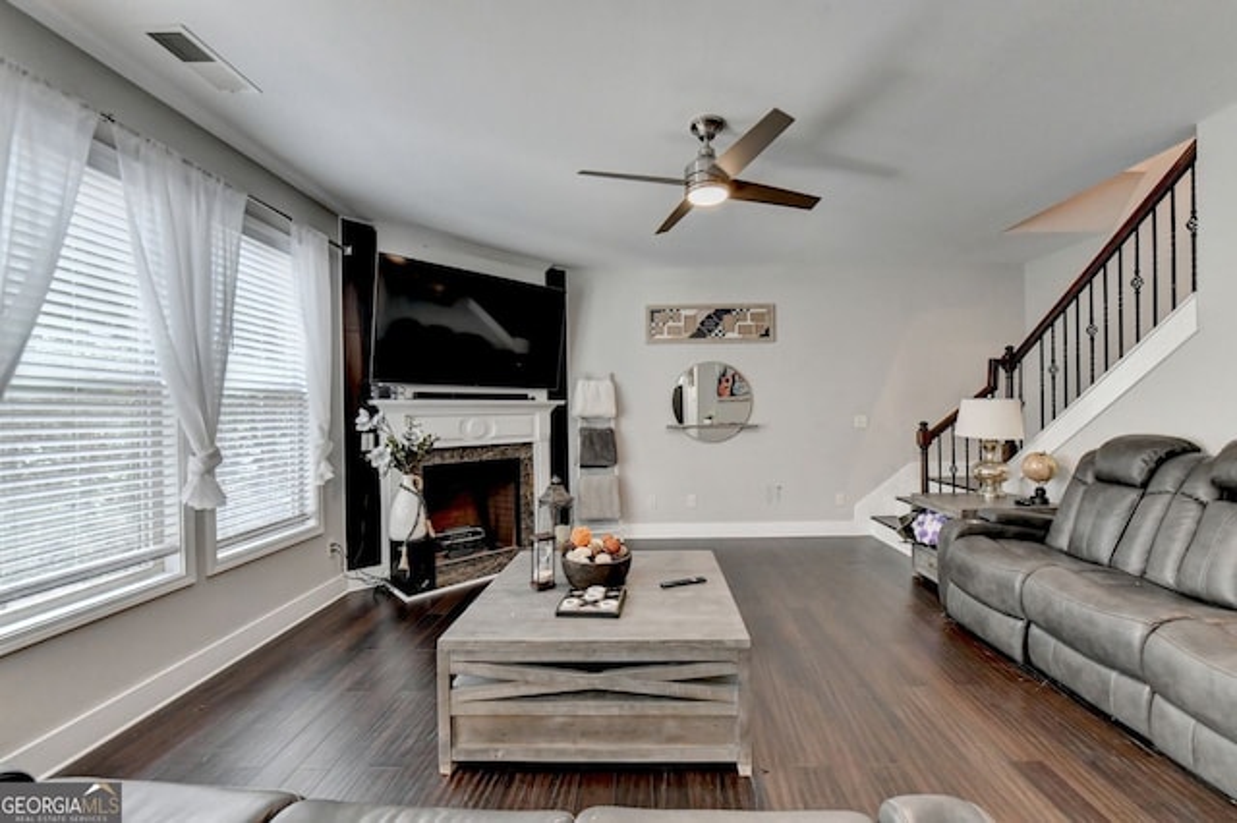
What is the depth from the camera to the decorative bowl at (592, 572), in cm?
220.7
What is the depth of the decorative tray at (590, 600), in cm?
207.8
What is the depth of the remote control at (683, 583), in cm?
234.0
